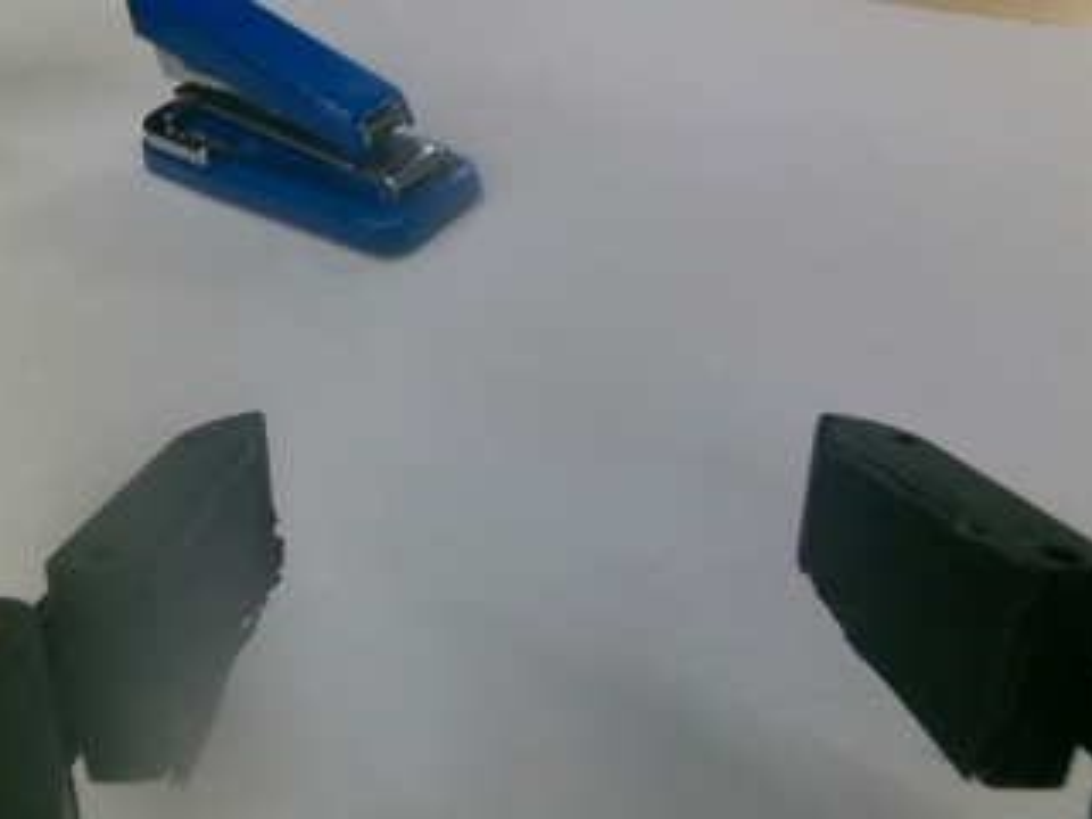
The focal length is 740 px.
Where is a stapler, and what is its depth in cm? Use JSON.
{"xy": [278, 134], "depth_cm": 24.2}
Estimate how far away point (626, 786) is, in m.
0.122
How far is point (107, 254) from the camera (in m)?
0.245
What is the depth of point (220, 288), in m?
0.226
